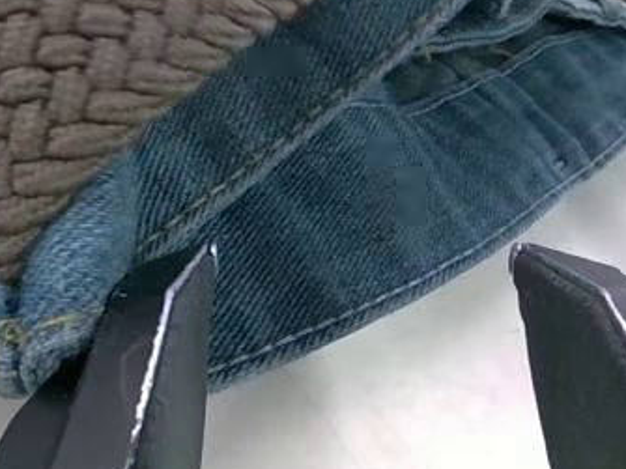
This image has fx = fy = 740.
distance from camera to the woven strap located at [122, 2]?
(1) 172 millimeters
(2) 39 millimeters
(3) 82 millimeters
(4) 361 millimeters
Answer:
(3)
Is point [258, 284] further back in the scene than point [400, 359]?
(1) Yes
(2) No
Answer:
(2)
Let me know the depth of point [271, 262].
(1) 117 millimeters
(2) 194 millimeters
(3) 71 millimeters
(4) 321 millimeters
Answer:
(1)
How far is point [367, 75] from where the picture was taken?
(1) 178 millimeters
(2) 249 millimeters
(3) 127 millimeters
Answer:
(3)
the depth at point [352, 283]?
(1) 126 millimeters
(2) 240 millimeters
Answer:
(1)
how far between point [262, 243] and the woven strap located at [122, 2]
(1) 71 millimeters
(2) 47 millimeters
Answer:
(2)
